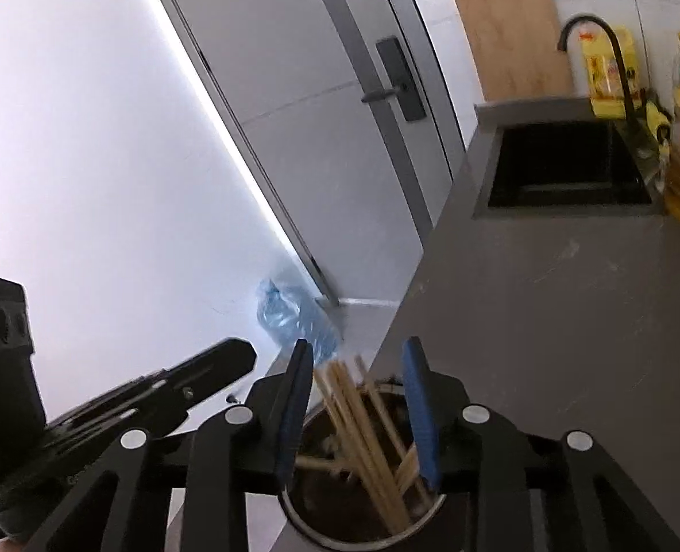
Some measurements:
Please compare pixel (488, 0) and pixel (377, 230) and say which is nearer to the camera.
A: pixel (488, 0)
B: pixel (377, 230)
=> A: pixel (488, 0)
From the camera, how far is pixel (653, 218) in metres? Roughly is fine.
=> 0.4 meters
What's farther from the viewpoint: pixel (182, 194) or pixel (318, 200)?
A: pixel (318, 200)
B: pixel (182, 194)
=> A: pixel (318, 200)
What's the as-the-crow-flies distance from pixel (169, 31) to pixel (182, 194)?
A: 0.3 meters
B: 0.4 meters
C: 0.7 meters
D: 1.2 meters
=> C: 0.7 meters
